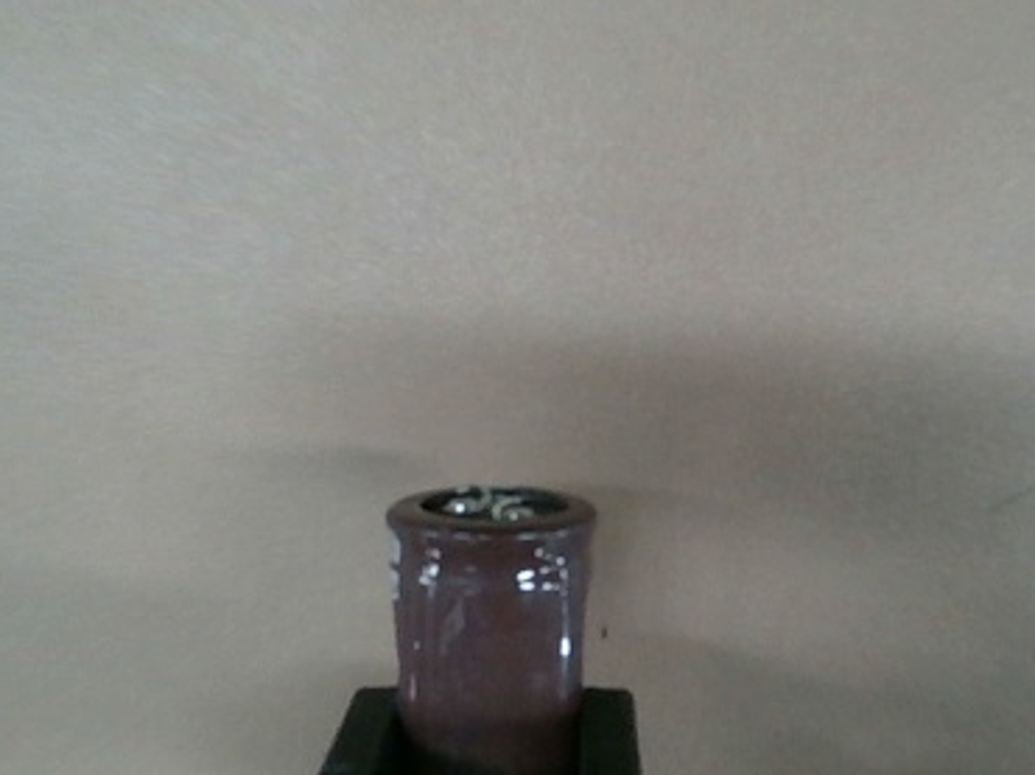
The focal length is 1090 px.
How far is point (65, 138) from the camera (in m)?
0.19
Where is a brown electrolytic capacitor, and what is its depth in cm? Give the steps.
Pixel: (488, 558)
Opposite edges: (407, 727), (574, 727)
Size in pixels = 574 - 407 = 167 px
Physical size: about 2.3 cm
Distance = focal length * physical size / size in pixels = 1090 * 2.3 / 167 = 15.0 cm
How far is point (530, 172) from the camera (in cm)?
19.3
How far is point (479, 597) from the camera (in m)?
0.14
